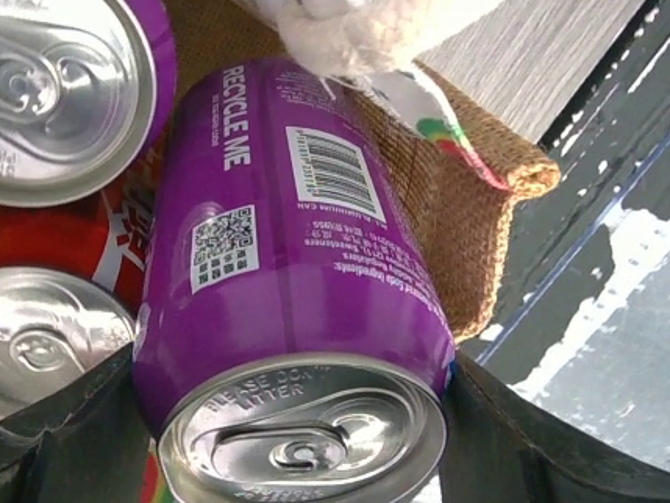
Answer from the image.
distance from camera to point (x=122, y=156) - 13.8 cm
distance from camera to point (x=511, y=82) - 29.0 cm
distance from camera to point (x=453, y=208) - 14.8 cm
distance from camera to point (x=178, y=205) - 14.1 cm
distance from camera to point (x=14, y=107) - 12.3 cm
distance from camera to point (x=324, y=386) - 10.8 cm
